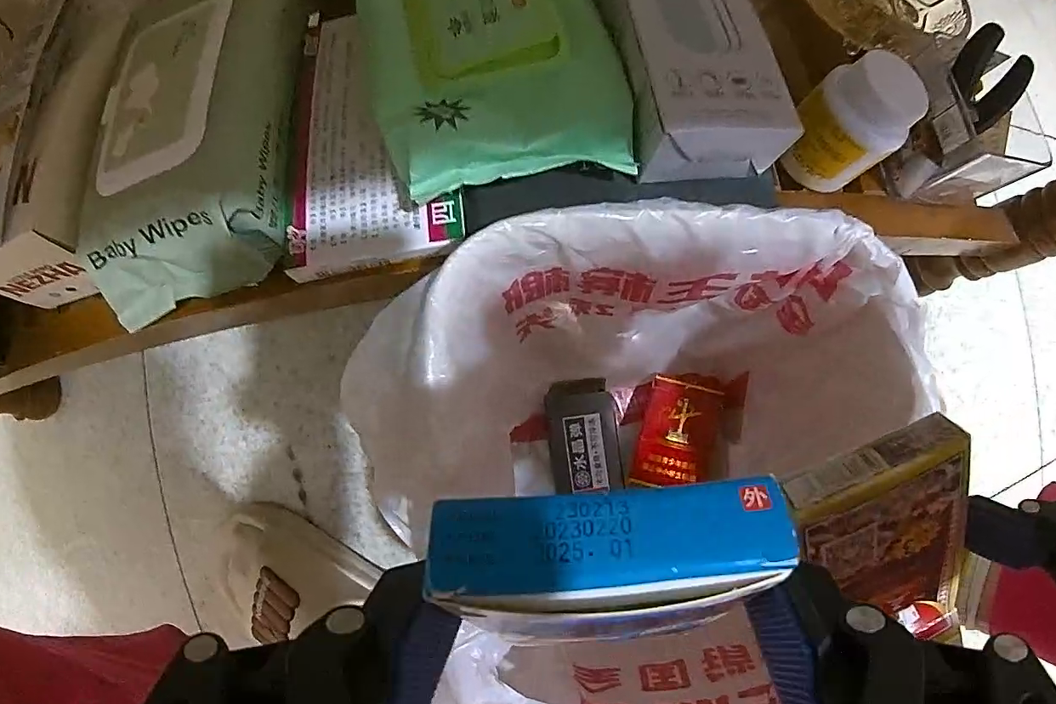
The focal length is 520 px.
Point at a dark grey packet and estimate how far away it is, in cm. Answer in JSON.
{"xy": [581, 440], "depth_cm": 37.3}
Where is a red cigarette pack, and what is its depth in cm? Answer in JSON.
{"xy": [678, 435], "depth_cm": 38.3}
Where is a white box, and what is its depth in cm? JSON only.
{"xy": [687, 2], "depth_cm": 18.4}
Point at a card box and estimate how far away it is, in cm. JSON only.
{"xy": [891, 512], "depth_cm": 12.4}
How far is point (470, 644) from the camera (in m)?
0.176
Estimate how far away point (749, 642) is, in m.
0.245
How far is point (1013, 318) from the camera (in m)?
0.510
